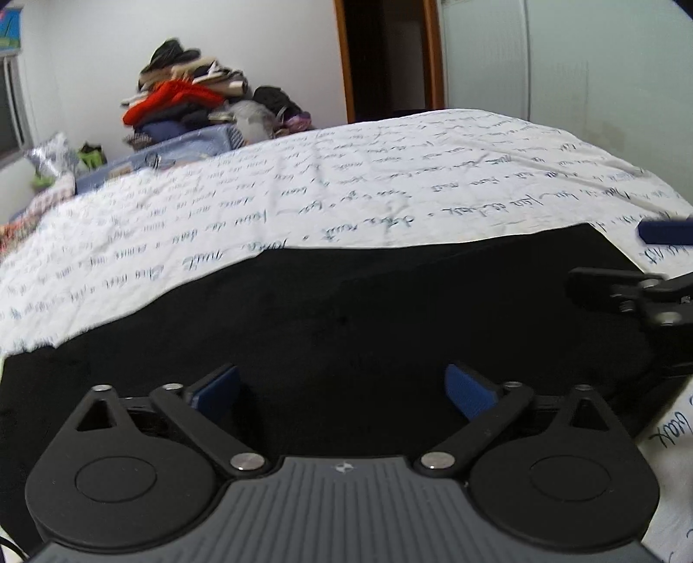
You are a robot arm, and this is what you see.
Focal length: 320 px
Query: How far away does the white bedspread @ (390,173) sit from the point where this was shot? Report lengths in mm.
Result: 410
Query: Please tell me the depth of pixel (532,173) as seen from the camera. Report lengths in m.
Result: 0.362
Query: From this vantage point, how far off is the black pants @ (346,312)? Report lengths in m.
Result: 0.194
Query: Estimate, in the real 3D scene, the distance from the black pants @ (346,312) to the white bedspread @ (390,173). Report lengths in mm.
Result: 279
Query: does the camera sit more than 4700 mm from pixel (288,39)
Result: no
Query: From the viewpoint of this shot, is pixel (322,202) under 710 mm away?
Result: yes
